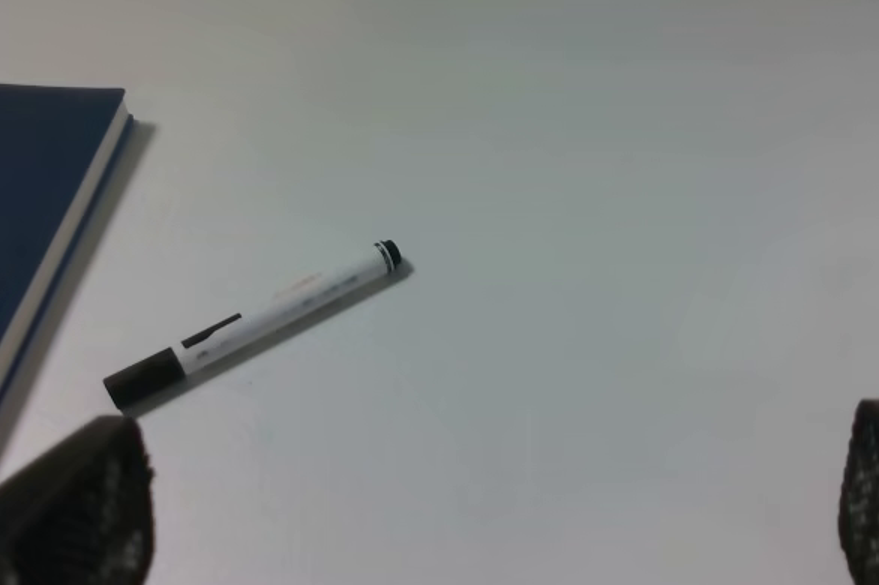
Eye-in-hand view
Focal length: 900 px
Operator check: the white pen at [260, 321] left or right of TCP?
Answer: left
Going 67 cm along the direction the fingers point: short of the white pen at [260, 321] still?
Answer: nope
